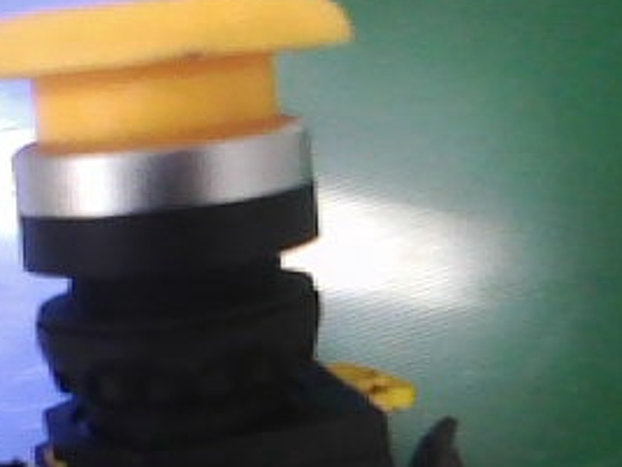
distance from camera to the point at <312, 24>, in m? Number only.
0.107
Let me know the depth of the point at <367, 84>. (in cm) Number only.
21.5
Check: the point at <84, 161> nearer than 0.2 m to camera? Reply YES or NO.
YES
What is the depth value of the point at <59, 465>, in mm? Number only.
109
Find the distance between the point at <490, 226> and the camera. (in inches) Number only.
8.6
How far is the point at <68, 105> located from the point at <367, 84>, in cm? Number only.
11.6
